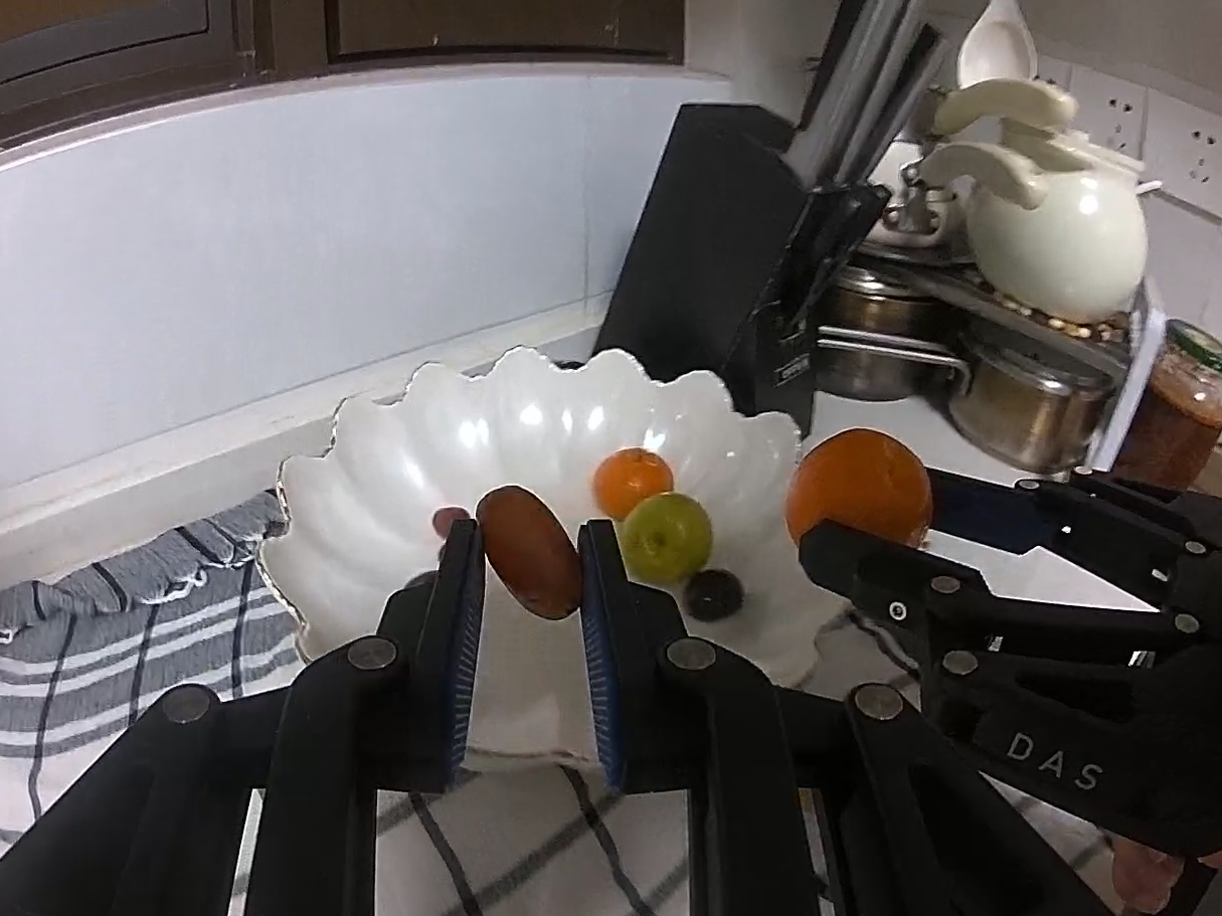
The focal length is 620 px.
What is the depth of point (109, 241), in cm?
28.0
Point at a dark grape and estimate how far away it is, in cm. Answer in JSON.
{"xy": [714, 594], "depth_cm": 27.8}
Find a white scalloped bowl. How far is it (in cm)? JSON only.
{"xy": [377, 472], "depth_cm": 35.0}
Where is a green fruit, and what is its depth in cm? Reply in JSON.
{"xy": [669, 537], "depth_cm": 29.2}
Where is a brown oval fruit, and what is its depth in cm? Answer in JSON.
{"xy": [530, 549], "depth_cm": 11.9}
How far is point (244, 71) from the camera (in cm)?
37.2
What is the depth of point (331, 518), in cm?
31.1
